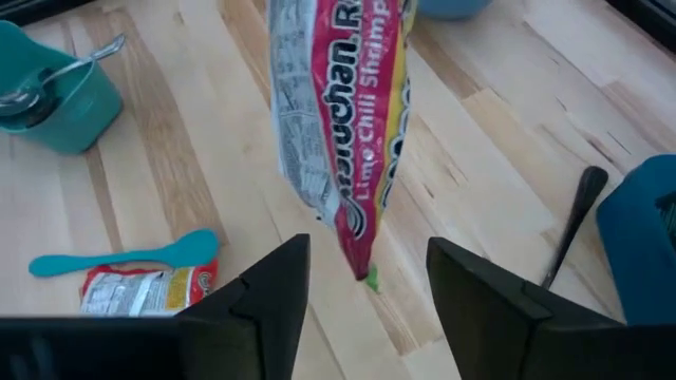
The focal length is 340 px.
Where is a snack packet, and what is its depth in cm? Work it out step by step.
Position in the image: (137, 291)
Opposite edges: (82, 293), (212, 286)
Size in the image = sqrt((212 - 82)^2 + (293 - 286)^2) = 130 px
True size ≈ 10.6 cm
Distance = focal length * true size / size in the image = 340 * 10.6 / 130 = 27.7 cm
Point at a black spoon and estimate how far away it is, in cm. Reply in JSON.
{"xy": [595, 175], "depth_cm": 30.7}
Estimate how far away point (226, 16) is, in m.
0.43
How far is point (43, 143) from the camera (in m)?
0.33
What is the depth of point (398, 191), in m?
0.32
